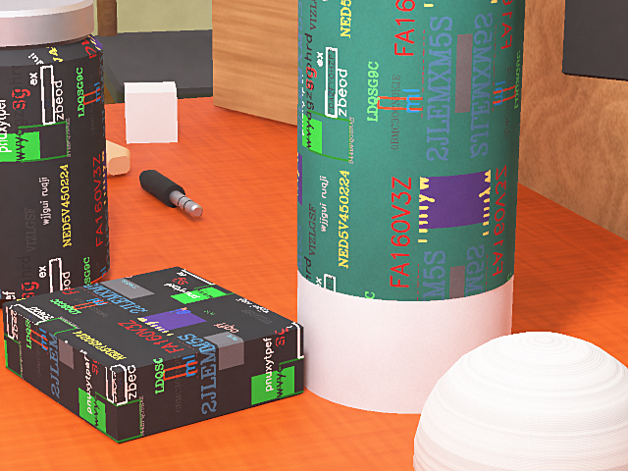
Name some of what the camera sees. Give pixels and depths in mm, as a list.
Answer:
- box (152,351): 532 mm
- block (150,112): 913 mm

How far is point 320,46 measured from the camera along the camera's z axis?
1.734 feet

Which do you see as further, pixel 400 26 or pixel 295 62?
pixel 295 62

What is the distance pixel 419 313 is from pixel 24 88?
7.27 inches

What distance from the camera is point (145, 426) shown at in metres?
0.528

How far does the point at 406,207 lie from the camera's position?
1.734 feet

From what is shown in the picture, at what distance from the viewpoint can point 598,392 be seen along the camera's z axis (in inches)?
16.24

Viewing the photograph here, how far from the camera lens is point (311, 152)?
0.543m

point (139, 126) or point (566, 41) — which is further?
point (139, 126)

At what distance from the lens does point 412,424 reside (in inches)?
21.30

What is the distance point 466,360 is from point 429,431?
2.2 cm

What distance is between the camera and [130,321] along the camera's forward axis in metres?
0.560

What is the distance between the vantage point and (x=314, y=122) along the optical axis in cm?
53.9

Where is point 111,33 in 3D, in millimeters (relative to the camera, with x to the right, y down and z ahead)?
(-288, -287, 2319)

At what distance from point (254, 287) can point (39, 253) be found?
92 mm

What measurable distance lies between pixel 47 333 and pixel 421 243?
13.0 centimetres

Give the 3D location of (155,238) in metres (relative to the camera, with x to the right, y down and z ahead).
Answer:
(-0.072, 0.002, 0.741)

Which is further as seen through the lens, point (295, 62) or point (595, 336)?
point (295, 62)
